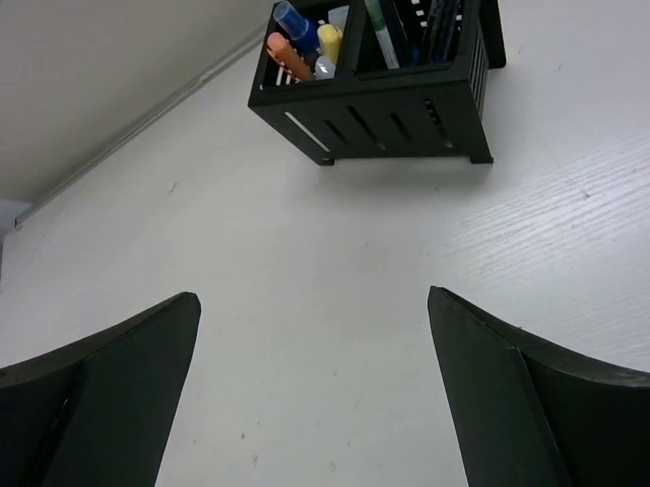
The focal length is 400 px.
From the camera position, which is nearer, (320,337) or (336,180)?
(320,337)

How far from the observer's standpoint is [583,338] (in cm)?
30.2

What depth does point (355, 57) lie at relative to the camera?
30.1 cm

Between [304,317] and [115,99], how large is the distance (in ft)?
1.62

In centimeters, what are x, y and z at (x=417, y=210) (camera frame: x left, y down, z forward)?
(-8.8, -3.5, 39.1)

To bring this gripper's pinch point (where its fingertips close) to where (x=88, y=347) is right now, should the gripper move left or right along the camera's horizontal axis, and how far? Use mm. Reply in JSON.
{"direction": "left", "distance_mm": 49}

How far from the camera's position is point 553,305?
12.47 inches

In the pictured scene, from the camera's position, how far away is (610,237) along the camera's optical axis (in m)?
0.31

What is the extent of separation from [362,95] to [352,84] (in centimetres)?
1.1

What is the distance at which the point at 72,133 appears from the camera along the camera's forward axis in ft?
2.23

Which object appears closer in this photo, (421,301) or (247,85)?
(421,301)

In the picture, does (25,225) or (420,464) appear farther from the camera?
(25,225)

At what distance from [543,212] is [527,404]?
303 mm

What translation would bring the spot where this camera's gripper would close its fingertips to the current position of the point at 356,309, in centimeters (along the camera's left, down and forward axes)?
(-3.5, 4.3, 24.7)

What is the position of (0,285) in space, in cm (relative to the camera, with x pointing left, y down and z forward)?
(62.2, 7.5, 75.5)

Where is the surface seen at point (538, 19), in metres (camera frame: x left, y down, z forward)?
(-0.201, -0.215, 0.376)

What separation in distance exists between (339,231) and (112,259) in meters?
0.39

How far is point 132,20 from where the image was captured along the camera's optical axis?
532mm

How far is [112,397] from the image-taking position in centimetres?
9.0

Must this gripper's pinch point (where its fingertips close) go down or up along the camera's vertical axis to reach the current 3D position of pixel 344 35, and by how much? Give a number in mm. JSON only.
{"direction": "up", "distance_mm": 184}

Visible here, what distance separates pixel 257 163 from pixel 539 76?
32.1 centimetres

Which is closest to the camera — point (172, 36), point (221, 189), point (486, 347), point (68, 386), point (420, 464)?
point (68, 386)

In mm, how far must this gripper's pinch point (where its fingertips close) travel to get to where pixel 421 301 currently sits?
239

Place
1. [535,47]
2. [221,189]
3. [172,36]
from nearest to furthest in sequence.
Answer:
[535,47]
[221,189]
[172,36]

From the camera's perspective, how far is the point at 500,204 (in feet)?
1.16

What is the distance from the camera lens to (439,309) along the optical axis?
5.36 inches

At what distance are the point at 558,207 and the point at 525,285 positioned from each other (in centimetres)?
7.1
